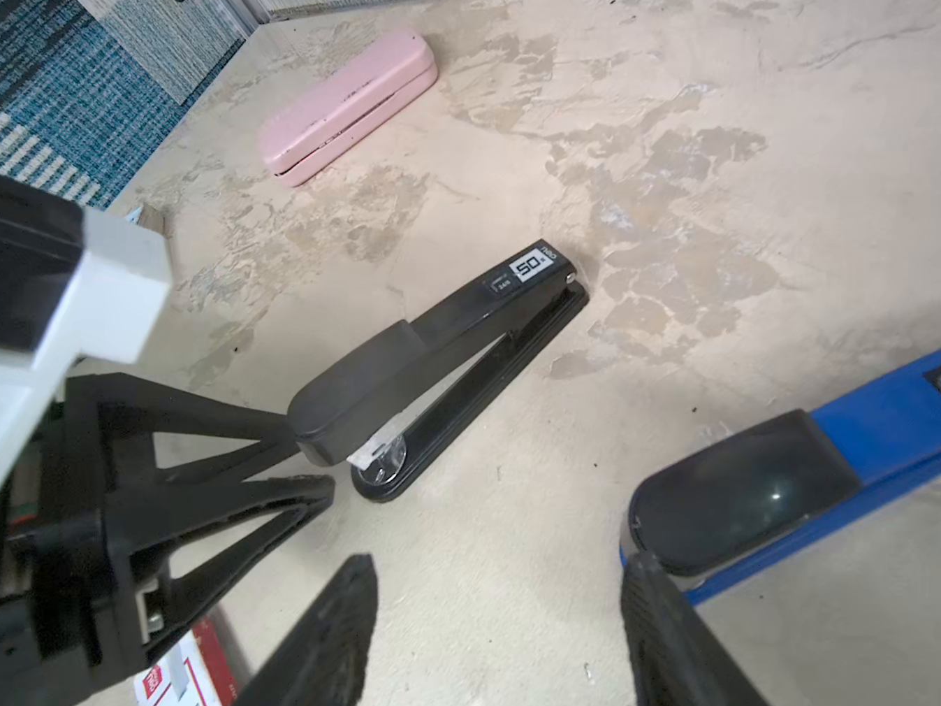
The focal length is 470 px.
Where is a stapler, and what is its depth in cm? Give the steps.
Position in the image: (377, 416)
Opposite edges: (327, 466), (546, 241)
Span in the image = sqrt((546 - 327)^2 + (466 - 241)^2) = 314 px
Real span: about 14.0 cm
Distance from the camera = focal length * real span / span in the image = 470 * 14.0 / 314 = 21.0 cm
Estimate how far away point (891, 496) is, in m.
0.167
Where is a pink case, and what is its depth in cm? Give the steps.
Position in the image: (377, 84)
Opposite edges: (266, 165), (428, 46)
Span in the image = sqrt((428 - 266)^2 + (165 - 46)^2) = 201 px
Real span: about 16.1 cm
Distance from the camera = focal length * real span / span in the image = 470 * 16.1 / 201 = 37.6 cm
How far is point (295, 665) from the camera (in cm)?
6.6
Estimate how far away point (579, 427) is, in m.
0.223
